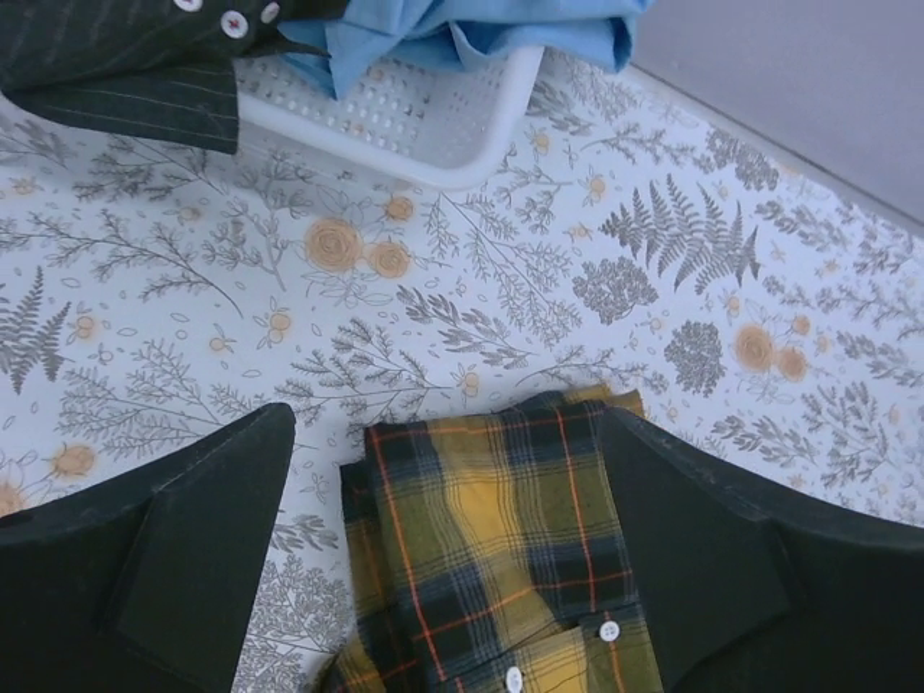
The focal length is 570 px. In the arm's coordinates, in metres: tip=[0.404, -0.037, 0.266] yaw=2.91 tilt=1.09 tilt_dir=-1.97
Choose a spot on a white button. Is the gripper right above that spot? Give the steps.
White button: at (611, 628)
Going straight down, the gripper lands at: (340, 441)
Gap right in the image ≈ 0.155 m
Gap up in the image ≈ -0.110 m
Image right, in the arm's axes = (cos(yaw), sin(yaw)) = (cos(2.91), sin(2.91)) = (-0.973, 0.230)
Image up, in the arm's axes = (-sin(yaw), cos(yaw)) = (-0.230, -0.973)
Move = gap right × image right + gap up × image up = 0.155 × (-0.973, 0.230) + (-0.110) × (-0.230, -0.973) = (-0.126, 0.143) m
Target = tip + move = (0.404, -0.037) + (-0.126, 0.143) = (0.278, 0.106) m
Length of the move = √((-0.126)² + 0.143²) = 0.191 m
Lined up (within 0.02 m)? 0.191 ≥ 0.02, so no
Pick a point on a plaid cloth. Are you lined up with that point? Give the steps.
Plaid cloth: at (488, 562)
Going straight down, the gripper lands at: (340, 441)
Gap right in the image ≈ 0.073 m
Gap up in the image ≈ -0.067 m
Image right, in the arm's axes = (cos(yaw), sin(yaw)) = (cos(2.91), sin(2.91)) = (-0.973, 0.230)
Image up, in the arm's axes = (-sin(yaw), cos(yaw)) = (-0.230, -0.973)
Move = gap right × image right + gap up × image up = 0.073 × (-0.973, 0.230) + (-0.067) × (-0.230, -0.973) = (-0.056, 0.082) m
Target = tip + move = (0.404, -0.037) + (-0.056, 0.082) = (0.348, 0.045) m
Length of the move = √((-0.056)² + 0.082²) = 0.099 m
Lined up (within 0.02 m)? 0.099 ≥ 0.02, so no
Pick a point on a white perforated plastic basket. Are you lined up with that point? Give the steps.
White perforated plastic basket: at (412, 123)
Going straight down, the gripper lands at: (340, 441)
Gap right in the image ≈ 0.040 m
Gap up in the image ≈ 0.232 m
Image right, in the arm's axes = (cos(yaw), sin(yaw)) = (cos(2.91), sin(2.91)) = (-0.973, 0.230)
Image up, in the arm's axes = (-sin(yaw), cos(yaw)) = (-0.230, -0.973)
Move = gap right × image right + gap up × image up = 0.040 × (-0.973, 0.230) + 0.232 × (-0.230, -0.973) = (-0.092, -0.217) m
Target = tip + move = (0.404, -0.037) + (-0.092, -0.217) = (0.312, -0.254) m
Length of the move = √((-0.092)² + (-0.217)²) = 0.236 m
Lined up (within 0.02 m)? 0.236 ≥ 0.02, so no
